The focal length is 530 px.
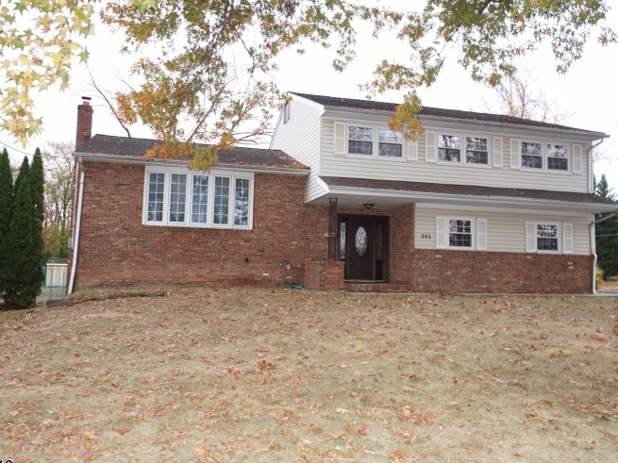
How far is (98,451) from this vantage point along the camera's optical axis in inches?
190

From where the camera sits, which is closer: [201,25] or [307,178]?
[201,25]

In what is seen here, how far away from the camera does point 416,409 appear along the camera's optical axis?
596 centimetres

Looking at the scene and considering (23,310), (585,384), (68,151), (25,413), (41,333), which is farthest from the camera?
(68,151)

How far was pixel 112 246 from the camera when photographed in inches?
589

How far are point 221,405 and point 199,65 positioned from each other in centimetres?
707

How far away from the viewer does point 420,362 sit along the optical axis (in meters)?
7.62

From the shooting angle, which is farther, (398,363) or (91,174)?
(91,174)

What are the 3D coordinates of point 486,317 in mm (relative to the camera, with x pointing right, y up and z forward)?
(3839, -1856, 11432)

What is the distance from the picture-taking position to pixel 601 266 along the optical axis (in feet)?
106

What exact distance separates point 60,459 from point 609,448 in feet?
16.7

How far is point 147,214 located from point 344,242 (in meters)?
6.23

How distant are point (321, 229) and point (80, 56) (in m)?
12.9

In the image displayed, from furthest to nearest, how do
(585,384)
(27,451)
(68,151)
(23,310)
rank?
(68,151) → (23,310) → (585,384) → (27,451)

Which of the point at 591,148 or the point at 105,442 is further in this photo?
the point at 591,148

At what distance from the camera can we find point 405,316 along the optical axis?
37.3ft

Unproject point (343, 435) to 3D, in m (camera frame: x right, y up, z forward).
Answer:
(0.35, -2.00, 5.25)

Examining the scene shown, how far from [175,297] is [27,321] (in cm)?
311

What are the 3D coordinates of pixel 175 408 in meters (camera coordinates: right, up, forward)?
(-1.45, -1.93, 5.90)

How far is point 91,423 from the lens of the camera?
18.1 ft

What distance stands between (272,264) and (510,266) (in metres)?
7.61

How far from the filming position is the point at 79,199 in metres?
14.9

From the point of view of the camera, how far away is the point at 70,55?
12.8 feet
